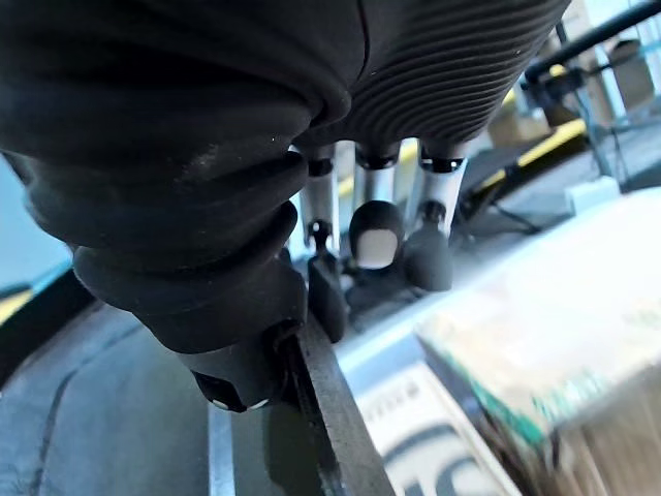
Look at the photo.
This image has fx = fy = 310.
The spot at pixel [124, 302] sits 66mm from the camera.
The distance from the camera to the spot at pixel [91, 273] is 64mm.
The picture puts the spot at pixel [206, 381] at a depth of 81mm.
